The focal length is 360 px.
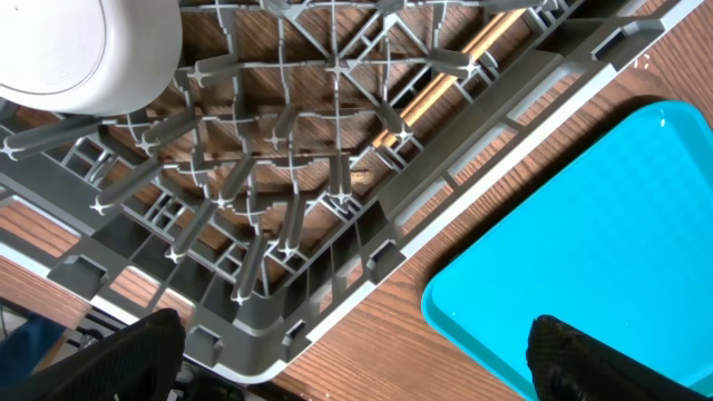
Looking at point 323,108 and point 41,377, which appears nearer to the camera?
point 41,377

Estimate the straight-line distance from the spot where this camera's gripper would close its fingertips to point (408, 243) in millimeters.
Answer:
139

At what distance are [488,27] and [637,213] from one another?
255 mm

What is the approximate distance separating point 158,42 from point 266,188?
14.2 cm

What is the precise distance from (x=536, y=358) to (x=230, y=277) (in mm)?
286

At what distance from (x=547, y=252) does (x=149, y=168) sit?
371 mm

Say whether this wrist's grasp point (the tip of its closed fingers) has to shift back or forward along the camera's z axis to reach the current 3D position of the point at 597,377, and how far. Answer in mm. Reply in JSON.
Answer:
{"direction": "back", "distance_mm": 26}

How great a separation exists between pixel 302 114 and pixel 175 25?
0.333ft

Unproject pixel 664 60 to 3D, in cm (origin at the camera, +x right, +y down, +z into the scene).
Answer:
(25.6, -11.8, 29.9)

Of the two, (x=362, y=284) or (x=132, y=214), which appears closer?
(x=362, y=284)

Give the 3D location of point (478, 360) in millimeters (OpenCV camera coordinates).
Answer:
(136, 179, 407)

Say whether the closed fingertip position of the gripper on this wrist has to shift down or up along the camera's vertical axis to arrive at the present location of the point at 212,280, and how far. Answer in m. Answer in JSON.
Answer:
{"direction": "down", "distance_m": 0.035}

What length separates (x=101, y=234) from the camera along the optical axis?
266 mm

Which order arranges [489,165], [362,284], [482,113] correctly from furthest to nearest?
1. [482,113]
2. [362,284]
3. [489,165]

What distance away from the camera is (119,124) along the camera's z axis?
0.274 meters

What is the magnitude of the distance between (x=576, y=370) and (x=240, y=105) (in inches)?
10.55

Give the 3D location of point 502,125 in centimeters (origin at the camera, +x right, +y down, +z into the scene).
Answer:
(9.5, -5.0, 23.7)

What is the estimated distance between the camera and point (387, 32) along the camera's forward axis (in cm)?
25.7

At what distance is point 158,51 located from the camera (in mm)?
205

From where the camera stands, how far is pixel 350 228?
1.053 feet

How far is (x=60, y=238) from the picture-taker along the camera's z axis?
0.322 metres

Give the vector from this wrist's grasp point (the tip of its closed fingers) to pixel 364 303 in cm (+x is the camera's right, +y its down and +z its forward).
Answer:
(0.8, 7.3, 28.5)

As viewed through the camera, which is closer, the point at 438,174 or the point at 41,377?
the point at 41,377

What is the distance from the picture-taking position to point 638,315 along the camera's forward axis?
414mm

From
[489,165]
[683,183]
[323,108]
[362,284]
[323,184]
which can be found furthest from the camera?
[683,183]

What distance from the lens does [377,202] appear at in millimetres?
309

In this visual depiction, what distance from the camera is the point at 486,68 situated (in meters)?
0.276
